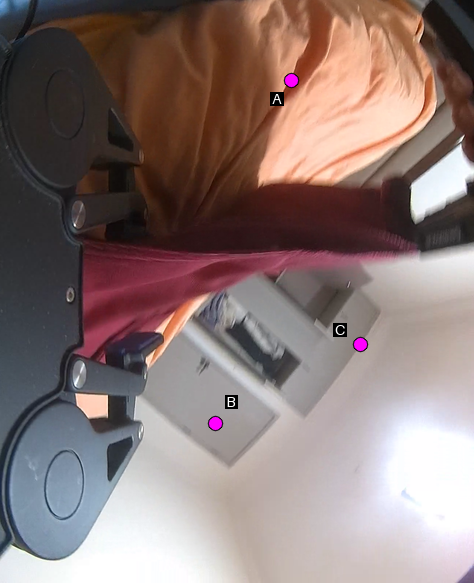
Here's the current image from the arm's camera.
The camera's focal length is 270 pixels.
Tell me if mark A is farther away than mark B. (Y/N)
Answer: N
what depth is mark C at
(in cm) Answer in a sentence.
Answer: That's 325 centimeters.
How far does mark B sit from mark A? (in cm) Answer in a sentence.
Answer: It comes to 329 centimeters.
